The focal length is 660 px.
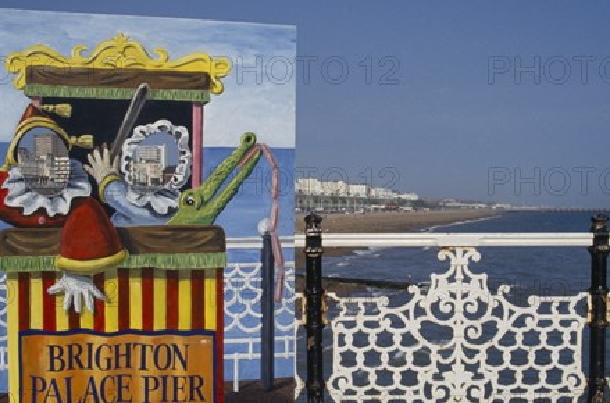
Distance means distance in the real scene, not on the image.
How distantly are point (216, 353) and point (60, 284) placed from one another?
2.04 ft

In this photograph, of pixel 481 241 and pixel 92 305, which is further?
pixel 481 241

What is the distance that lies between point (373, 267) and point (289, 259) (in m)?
32.1

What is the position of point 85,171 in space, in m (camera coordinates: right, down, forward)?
(-0.78, -0.11, 2.42)

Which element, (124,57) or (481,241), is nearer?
(124,57)

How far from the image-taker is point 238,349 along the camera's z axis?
2.55 m

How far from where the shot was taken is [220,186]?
2485mm

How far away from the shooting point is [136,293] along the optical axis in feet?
8.17

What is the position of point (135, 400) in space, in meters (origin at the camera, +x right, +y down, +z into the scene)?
(-0.64, 0.76, 2.54)

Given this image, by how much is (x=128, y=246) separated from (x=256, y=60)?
840 mm

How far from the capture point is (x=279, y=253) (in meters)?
2.51

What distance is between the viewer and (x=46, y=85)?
95.2 inches

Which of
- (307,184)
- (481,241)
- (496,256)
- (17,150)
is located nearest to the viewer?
(17,150)

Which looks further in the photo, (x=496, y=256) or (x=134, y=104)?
(x=496, y=256)

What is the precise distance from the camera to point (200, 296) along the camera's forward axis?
2524 millimetres

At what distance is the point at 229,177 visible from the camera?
249 centimetres

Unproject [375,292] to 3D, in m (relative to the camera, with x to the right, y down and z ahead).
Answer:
(2.45, 3.15, 22.61)

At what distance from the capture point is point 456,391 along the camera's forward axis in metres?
3.92

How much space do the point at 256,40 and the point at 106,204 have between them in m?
0.82

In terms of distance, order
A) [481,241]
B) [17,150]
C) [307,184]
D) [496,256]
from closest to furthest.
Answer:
[17,150] < [307,184] < [481,241] < [496,256]

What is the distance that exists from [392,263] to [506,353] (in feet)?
112

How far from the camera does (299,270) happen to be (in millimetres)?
31900

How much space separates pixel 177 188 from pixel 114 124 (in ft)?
1.04
